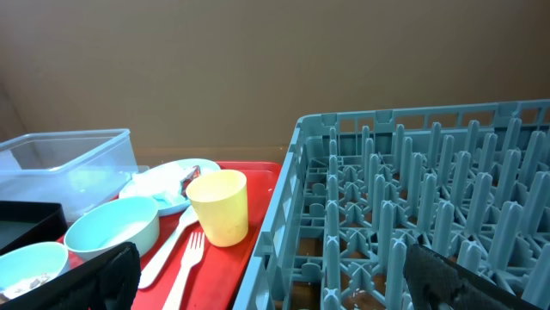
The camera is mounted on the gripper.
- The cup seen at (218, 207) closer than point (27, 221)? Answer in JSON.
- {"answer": true}
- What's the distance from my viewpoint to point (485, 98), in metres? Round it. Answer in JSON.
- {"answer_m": 0.51}
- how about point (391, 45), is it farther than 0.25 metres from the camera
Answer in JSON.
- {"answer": true}
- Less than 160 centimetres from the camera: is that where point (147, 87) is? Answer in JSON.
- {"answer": true}
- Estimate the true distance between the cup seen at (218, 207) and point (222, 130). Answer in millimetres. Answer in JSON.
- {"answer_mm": 384}
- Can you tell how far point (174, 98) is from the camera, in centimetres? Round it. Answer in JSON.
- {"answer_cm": 69}
